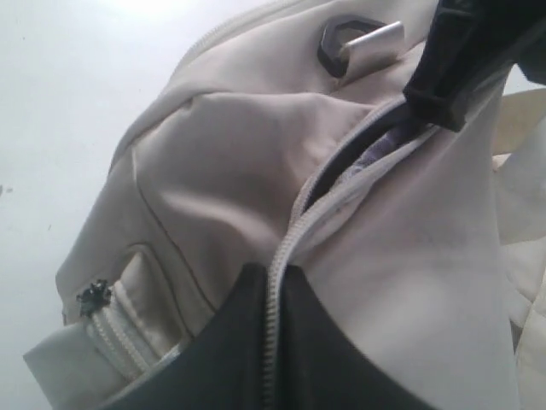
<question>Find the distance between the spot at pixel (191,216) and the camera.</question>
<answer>Approx. 129 mm.</answer>
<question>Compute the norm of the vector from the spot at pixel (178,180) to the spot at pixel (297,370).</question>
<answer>Approx. 78 mm.</answer>
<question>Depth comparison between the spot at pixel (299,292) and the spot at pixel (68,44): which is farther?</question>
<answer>The spot at pixel (68,44).</answer>
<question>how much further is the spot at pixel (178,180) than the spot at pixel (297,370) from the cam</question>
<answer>Approx. 62 mm.</answer>
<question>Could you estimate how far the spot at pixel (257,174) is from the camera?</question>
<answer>Approx. 138 mm.</answer>
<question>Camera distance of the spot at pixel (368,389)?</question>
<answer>Approx. 65 mm.</answer>
